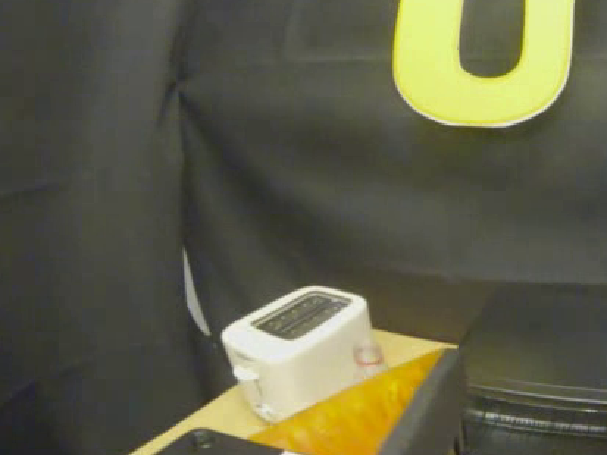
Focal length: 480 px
Report the depth value at the point at (579, 85). I need it in cm. No need to be exact. -> approximately 58 centimetres
Report the depth value at the point at (413, 154). I need it in cm. No need to be exact. -> approximately 77 centimetres
Report the depth value at the point at (396, 395). I need it in cm. No need to be exact. -> approximately 13 centimetres
Report the depth value at the point at (479, 44). I need it in cm. No need to be exact. -> approximately 67 centimetres
Report the depth value at the point at (207, 300). I need it in cm. No need to be exact. -> approximately 126 centimetres
Report the depth value at the point at (278, 326). I need it in cm. No need to be exact. -> approximately 69 centimetres
How far does the point at (573, 81) lie from the point of view of this shot, in cm? No need to be exact. -> approximately 58 centimetres
What is the distance between the point at (207, 300) and the point at (573, 81), measured point to point, in cm? No need to be exact. -> approximately 106 centimetres
